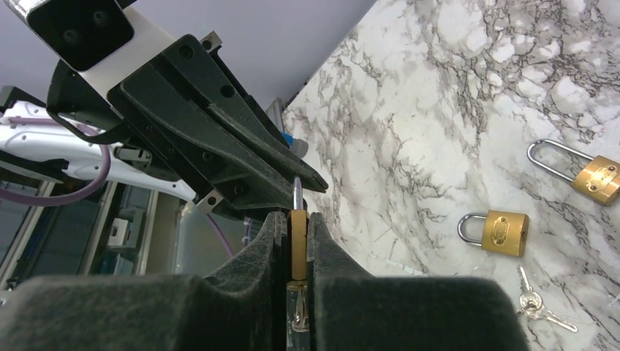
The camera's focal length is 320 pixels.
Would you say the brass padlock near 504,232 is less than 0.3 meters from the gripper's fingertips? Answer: yes
